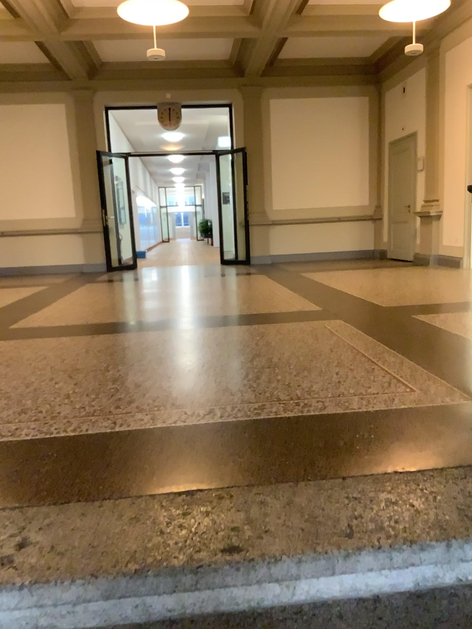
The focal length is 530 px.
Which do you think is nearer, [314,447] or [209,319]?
[314,447]

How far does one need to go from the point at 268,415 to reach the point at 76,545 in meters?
1.00

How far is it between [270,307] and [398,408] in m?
2.52

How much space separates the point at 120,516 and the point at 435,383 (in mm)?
1656

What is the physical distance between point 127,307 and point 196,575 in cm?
378

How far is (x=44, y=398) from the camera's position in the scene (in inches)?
99.3

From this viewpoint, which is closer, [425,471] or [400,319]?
[425,471]

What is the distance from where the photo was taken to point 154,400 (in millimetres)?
2398

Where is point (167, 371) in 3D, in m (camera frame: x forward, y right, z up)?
(2.88, -0.37, -0.35)

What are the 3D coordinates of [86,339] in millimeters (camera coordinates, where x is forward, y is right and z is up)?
(3752, -1063, -225)

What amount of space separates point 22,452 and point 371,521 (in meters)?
1.24

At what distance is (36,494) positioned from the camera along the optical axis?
1.60 meters

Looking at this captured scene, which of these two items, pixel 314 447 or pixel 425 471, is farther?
pixel 314 447

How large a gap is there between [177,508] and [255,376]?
4.25 ft

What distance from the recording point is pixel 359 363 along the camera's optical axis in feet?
9.51

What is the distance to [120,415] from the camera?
223cm

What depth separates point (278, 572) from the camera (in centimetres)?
127

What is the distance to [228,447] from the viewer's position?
1.88 metres

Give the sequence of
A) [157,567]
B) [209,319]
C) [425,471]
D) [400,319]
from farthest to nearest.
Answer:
[209,319] > [400,319] > [425,471] > [157,567]

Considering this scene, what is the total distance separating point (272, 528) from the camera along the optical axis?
138 cm

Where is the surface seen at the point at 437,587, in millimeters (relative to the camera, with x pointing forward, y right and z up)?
(1315, 507, -700)

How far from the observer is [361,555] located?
1.28 m

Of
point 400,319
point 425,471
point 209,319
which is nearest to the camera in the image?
point 425,471
